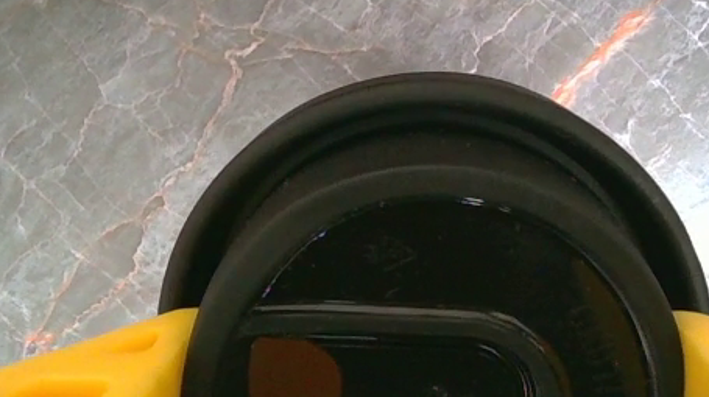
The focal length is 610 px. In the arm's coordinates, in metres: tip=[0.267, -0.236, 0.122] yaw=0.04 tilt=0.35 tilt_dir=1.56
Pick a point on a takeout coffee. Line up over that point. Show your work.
Takeout coffee: at (437, 288)
Going straight down, the gripper lands at: (436, 344)
Offset right in the image ≈ 0.001 m
Offset up in the image ≈ 0.013 m
Image right, in the arm's axes = (cos(yaw), sin(yaw)) = (cos(0.04), sin(0.04)) = (0.999, 0.040)
Image up, in the arm's axes = (-sin(yaw), cos(yaw)) = (-0.040, 0.999)
Move = offset right * image right + offset up * image up = 0.001 * (0.999, 0.040) + 0.013 * (-0.040, 0.999) = (0.000, 0.013) m
Target = tip + move = (0.267, -0.236) + (0.000, 0.013) = (0.267, -0.223) m
Distance to move = sqrt(0.000^2 + 0.013^2) = 0.013 m
Lined up before the move (within 0.02 m)? 0.013 < 0.02, so yes
